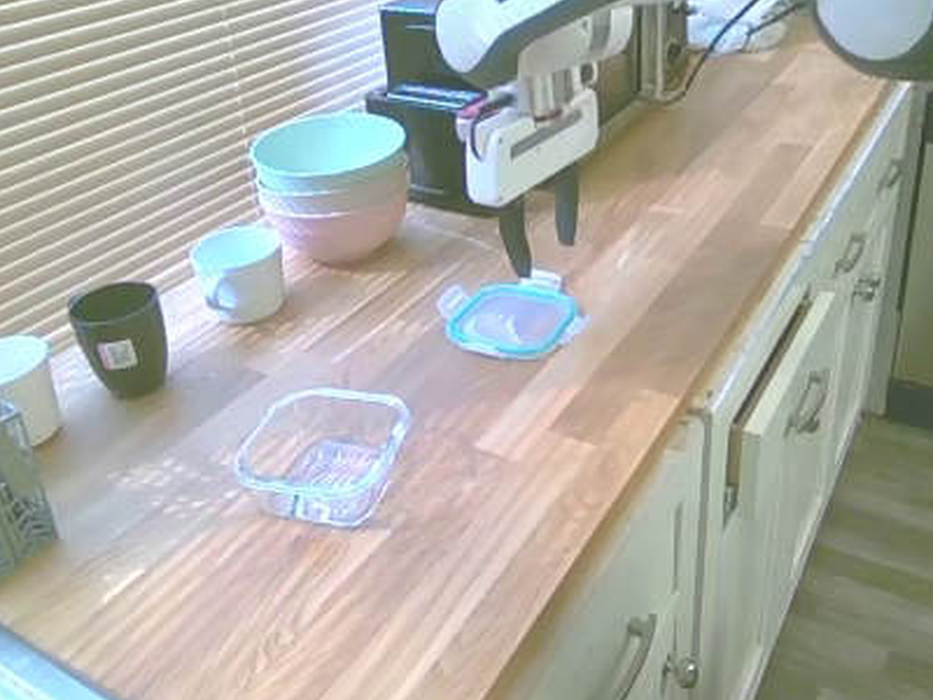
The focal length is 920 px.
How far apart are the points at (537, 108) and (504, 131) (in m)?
0.043
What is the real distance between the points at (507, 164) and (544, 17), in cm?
22.6
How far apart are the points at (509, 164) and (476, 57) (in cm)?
16.0
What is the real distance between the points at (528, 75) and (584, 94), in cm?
19.0
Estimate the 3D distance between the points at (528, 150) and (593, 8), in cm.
27.2
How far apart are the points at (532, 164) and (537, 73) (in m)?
0.150
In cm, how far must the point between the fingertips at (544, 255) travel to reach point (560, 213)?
5.2
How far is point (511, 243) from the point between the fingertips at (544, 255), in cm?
6.4
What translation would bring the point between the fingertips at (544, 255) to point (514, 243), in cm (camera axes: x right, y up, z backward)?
-3.3, 1.3, 5.4
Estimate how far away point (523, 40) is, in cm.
69.3
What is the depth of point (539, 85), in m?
0.865
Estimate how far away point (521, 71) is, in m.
0.750
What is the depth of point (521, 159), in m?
0.886
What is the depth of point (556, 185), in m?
0.989
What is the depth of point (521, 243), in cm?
92.3
